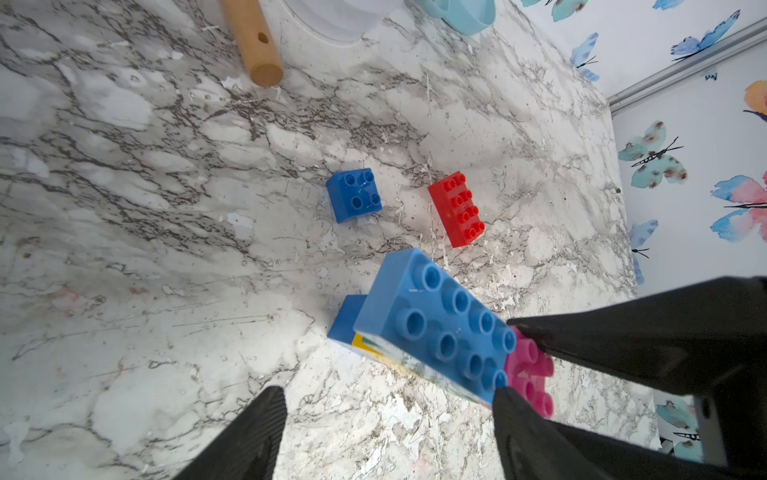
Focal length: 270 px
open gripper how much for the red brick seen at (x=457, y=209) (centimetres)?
3.7 cm

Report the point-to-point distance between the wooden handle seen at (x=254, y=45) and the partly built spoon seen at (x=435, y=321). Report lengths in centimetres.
18.4 cm

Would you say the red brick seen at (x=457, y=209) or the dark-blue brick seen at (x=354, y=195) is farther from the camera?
The red brick

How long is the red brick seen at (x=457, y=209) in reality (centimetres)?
6.3 cm

